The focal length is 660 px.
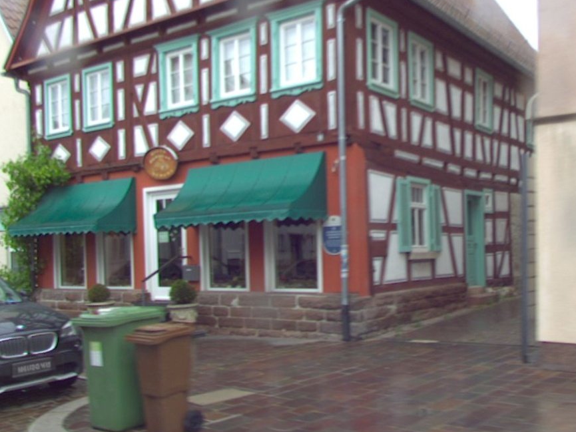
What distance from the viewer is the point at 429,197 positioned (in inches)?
513

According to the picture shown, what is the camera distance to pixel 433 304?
42.2ft

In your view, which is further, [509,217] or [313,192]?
[509,217]

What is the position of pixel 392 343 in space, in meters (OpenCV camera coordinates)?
(1.59, 1.87, 9.85)

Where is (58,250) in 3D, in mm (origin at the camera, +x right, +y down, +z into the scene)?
(-5399, 810, 16107)

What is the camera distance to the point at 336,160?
11.1 meters

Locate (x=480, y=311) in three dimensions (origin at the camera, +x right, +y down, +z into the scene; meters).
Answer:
(4.11, 1.96, 13.82)

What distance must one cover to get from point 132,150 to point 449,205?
6.72m

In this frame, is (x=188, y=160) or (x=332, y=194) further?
(x=188, y=160)

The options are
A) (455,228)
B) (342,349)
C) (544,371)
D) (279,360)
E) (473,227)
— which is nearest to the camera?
(544,371)

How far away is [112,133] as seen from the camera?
14636 millimetres

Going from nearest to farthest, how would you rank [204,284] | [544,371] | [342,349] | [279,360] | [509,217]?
[544,371] → [342,349] → [279,360] → [204,284] → [509,217]

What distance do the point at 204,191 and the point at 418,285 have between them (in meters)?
4.34

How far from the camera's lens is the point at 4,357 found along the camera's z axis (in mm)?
7107

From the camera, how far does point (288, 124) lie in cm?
1162

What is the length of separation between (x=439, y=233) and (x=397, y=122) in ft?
8.11

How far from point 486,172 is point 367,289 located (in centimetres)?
613

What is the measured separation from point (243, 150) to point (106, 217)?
10.8ft

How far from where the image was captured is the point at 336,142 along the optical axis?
11.1 m

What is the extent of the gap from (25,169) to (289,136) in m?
7.38

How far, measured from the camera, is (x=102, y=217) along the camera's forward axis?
13.5 m

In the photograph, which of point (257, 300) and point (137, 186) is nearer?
point (257, 300)

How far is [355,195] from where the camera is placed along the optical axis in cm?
1089
